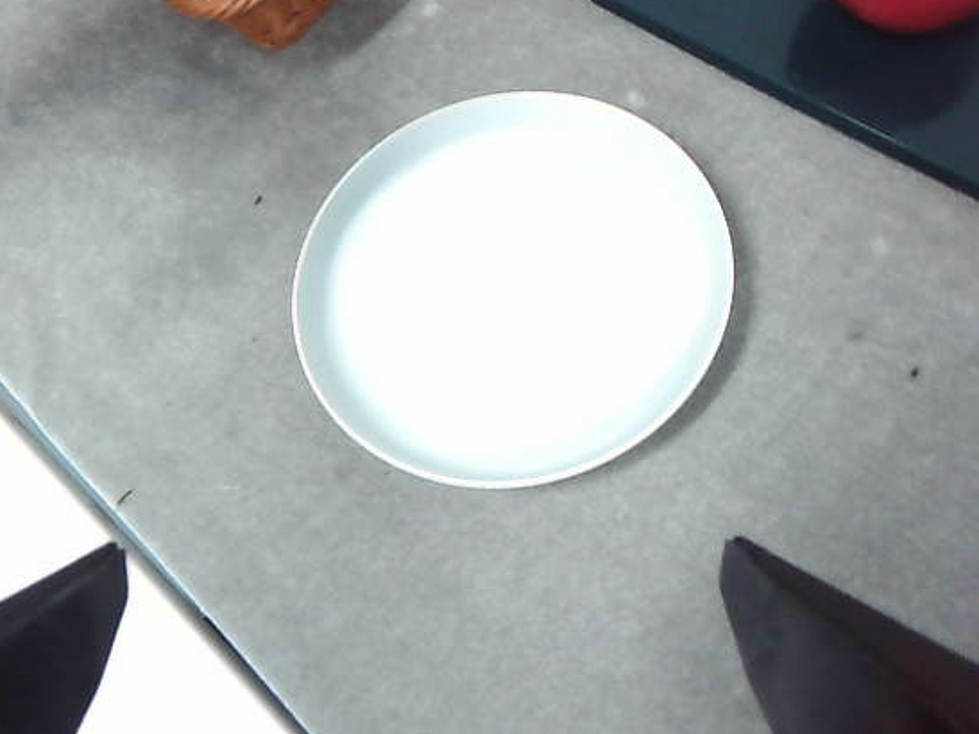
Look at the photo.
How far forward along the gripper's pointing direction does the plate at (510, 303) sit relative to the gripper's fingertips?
23.4 cm

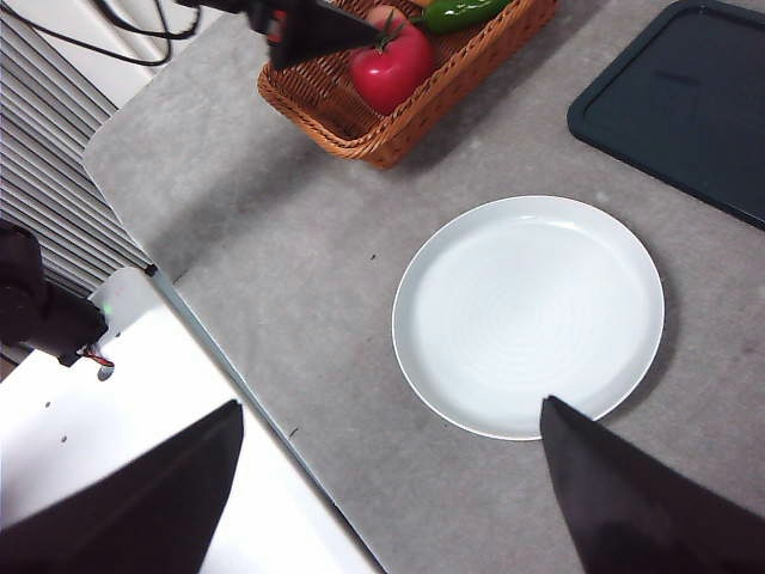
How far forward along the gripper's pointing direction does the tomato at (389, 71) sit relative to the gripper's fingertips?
39.0 cm

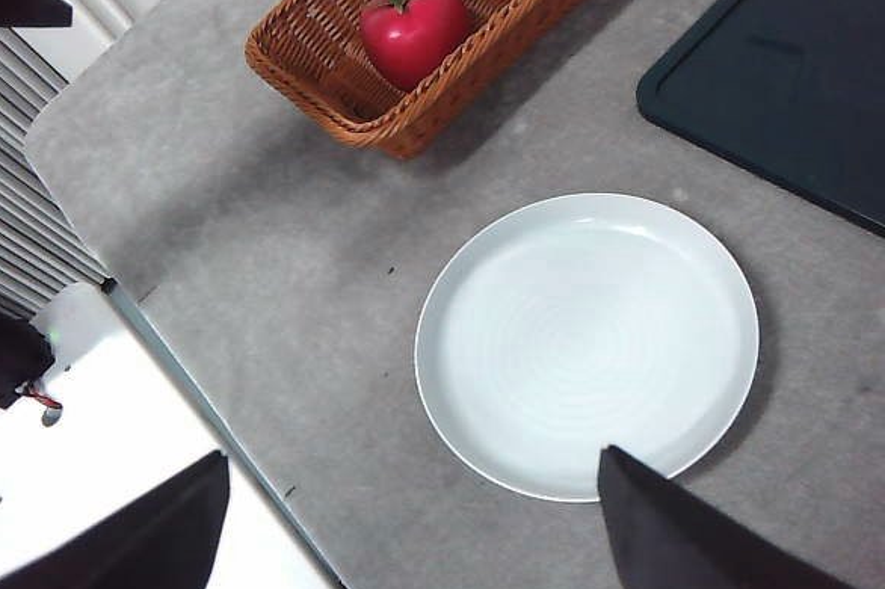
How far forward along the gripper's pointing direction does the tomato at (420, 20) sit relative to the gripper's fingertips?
39.1 cm

